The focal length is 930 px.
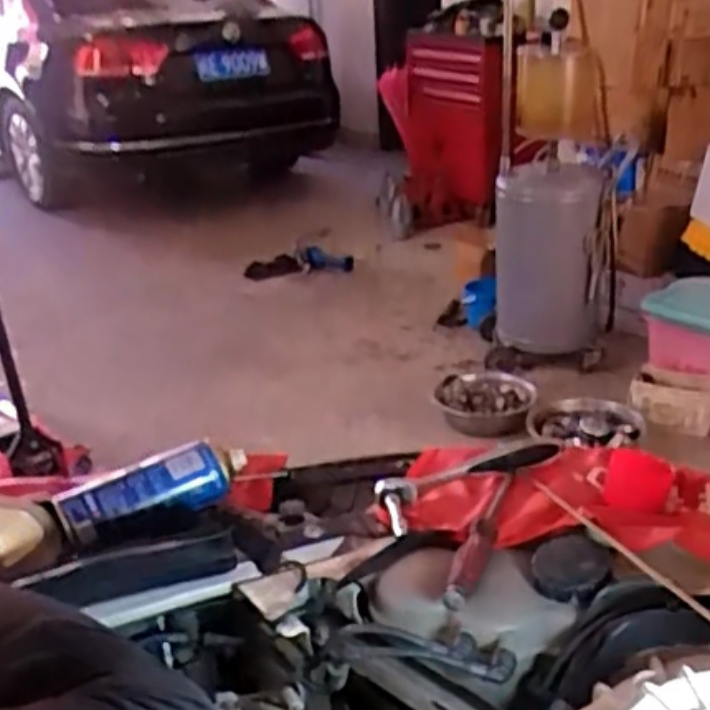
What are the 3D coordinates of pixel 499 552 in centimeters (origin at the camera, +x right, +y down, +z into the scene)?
(13.4, 18.3, 84.1)

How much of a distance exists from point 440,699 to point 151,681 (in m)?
0.32

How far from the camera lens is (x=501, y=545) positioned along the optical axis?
87.9 cm

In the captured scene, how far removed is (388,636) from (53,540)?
36.0cm

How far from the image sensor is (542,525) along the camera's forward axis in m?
0.87

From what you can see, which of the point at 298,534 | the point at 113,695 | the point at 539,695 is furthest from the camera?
the point at 298,534

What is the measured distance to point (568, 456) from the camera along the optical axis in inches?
40.04

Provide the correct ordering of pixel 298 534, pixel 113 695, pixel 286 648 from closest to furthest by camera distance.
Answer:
pixel 113 695 < pixel 286 648 < pixel 298 534

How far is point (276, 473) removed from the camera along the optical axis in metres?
1.13

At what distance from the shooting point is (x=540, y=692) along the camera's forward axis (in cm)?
74.1

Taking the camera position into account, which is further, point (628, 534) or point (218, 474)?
point (218, 474)

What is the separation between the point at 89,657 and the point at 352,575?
0.38m

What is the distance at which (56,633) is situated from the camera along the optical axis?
20.67 inches

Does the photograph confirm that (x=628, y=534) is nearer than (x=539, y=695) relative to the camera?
No

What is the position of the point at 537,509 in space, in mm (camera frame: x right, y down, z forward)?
(182, 154, 908)

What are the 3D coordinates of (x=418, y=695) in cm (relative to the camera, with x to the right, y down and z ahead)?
(5.2, 28.1, 73.9)

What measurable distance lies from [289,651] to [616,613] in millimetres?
292

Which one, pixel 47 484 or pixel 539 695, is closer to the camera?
pixel 539 695

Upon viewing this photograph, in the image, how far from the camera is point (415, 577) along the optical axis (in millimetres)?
843

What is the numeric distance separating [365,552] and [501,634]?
17.5 cm

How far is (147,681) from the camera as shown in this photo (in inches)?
19.25

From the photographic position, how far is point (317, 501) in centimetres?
111.2

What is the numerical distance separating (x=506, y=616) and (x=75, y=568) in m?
0.37
